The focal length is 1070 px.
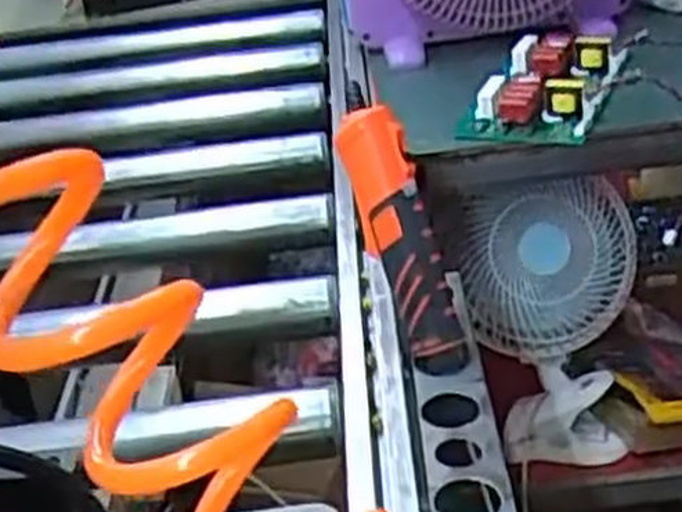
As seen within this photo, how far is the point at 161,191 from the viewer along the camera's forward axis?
42.74 inches

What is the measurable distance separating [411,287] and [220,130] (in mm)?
511

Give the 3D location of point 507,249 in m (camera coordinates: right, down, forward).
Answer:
(0.166, -0.006, 1.063)

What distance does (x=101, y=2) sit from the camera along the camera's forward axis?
1.416 meters

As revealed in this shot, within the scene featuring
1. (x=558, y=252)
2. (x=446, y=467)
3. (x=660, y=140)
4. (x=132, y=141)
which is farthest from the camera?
(x=132, y=141)

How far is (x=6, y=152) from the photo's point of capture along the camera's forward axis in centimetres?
110.7

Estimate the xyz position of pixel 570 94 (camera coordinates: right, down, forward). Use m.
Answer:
(0.201, -0.141, 0.929)

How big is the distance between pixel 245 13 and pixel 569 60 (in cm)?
53.4

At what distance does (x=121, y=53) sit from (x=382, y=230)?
739 millimetres

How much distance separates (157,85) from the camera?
1285 millimetres

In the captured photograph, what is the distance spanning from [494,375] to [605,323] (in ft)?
0.554

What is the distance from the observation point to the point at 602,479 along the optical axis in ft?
3.716

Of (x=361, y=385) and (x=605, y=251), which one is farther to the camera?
(x=605, y=251)

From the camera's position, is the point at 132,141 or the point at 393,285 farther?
the point at 132,141

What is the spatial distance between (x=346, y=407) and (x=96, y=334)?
45.1 cm

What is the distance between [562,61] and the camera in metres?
1.013

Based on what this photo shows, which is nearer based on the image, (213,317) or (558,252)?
(213,317)

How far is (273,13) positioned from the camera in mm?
1383

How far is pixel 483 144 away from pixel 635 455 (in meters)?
0.407

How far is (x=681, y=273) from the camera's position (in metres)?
1.375

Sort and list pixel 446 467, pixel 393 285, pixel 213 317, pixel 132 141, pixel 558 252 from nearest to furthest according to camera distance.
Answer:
pixel 446 467
pixel 393 285
pixel 213 317
pixel 558 252
pixel 132 141

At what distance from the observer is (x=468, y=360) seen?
0.752m

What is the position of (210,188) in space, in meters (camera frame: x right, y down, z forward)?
(-0.132, -0.068, 1.096)
